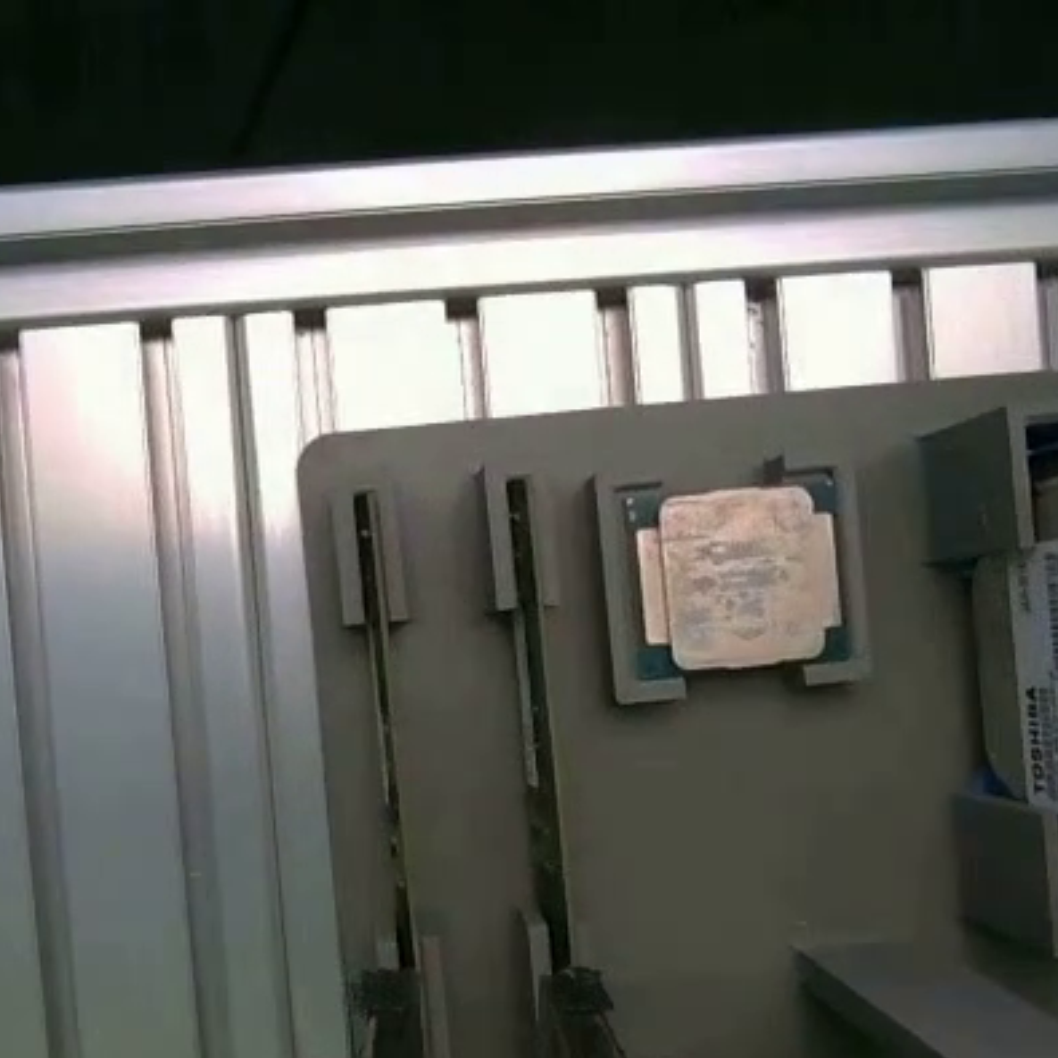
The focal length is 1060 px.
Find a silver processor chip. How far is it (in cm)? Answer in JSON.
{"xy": [751, 555], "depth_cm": 25.7}
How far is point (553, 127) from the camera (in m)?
1.097
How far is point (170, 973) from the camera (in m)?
0.278
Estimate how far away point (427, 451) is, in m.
0.270
